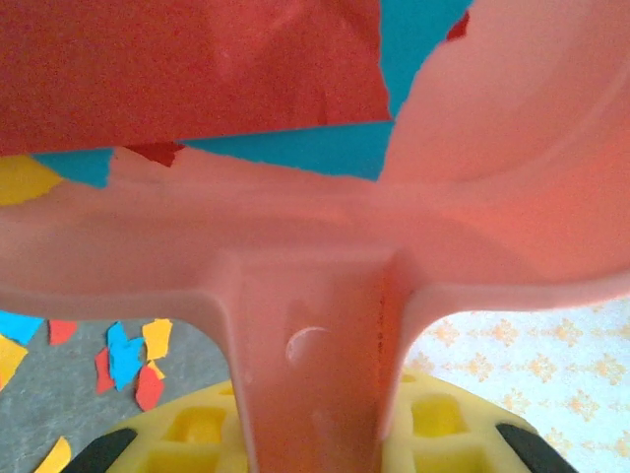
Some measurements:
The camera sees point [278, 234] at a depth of 3 in.
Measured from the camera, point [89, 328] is 17 in away.
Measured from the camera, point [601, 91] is 3 in away.
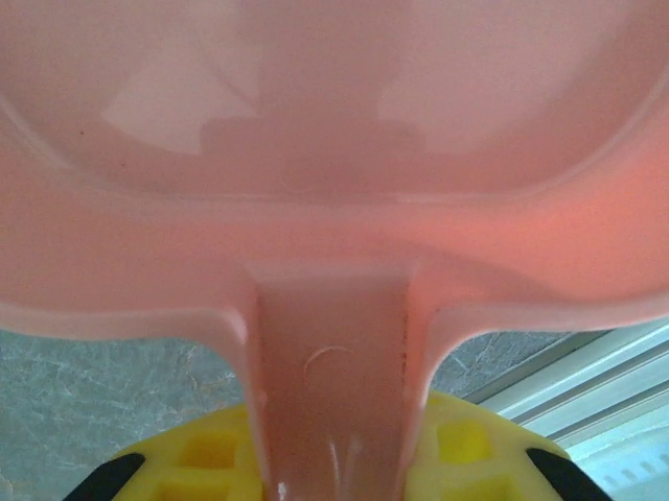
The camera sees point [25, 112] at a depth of 3 in.
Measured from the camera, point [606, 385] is 8 in away.
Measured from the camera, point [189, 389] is 8 in away.
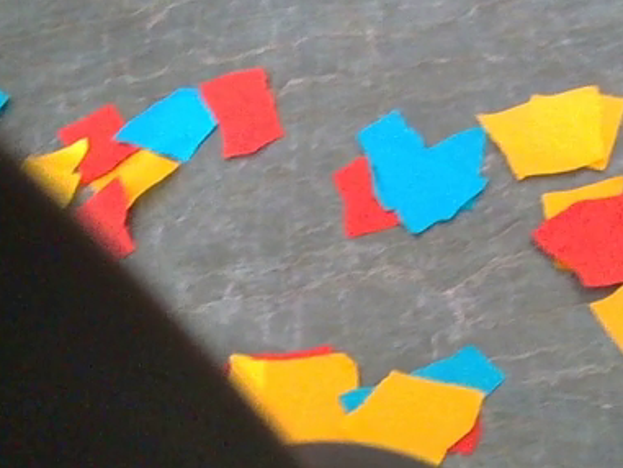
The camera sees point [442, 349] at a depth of 12 in.
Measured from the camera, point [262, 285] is 13 in away.
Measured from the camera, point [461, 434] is 11 in away.
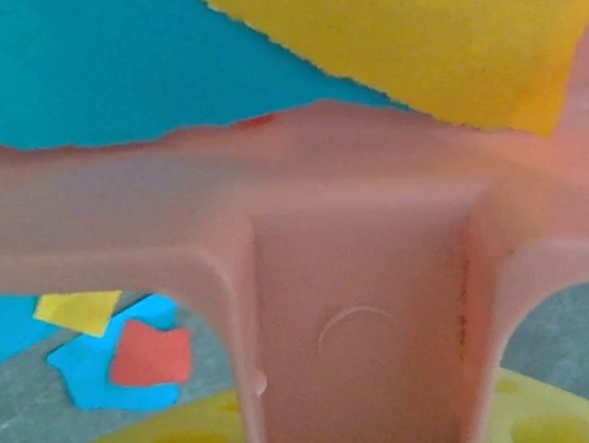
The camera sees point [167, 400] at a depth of 15 in.
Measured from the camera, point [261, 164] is 3 in away.
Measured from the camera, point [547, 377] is 24 in away.
